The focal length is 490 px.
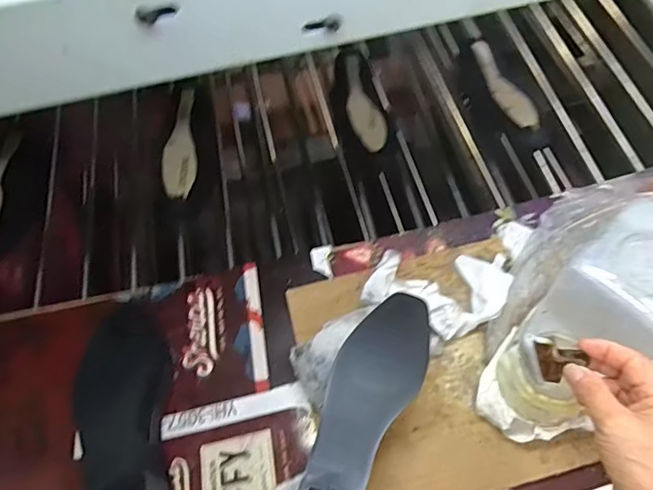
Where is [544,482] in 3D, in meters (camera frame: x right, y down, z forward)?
(0.204, 0.221, 0.439)

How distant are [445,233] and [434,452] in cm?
25.9

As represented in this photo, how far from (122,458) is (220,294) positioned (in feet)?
0.681

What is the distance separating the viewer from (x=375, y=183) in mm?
939

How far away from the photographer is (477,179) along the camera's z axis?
3.324 feet

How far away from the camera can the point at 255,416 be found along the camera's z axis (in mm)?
511

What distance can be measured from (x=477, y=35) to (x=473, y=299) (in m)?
0.458

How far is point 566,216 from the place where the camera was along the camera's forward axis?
0.551m

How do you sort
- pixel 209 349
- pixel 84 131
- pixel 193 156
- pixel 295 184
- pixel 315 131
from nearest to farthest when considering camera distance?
pixel 209 349 → pixel 193 156 → pixel 84 131 → pixel 295 184 → pixel 315 131

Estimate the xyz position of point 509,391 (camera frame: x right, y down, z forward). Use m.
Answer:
(0.169, 0.135, 0.438)

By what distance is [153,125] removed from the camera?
3.034ft

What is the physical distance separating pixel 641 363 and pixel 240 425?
369 millimetres

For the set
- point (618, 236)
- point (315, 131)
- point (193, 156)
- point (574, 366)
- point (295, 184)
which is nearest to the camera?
point (574, 366)

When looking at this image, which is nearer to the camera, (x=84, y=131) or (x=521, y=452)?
(x=521, y=452)

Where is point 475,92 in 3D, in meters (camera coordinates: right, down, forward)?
(0.221, -0.224, 0.723)

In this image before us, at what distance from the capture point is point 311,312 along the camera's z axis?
55.7cm

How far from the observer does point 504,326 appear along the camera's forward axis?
510 mm

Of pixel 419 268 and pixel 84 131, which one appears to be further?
pixel 84 131

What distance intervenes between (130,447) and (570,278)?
0.420 m

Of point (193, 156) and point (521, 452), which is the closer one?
point (521, 452)

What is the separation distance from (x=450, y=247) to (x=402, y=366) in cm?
19.7

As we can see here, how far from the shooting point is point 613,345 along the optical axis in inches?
14.38

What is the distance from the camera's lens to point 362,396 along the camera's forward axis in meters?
0.424
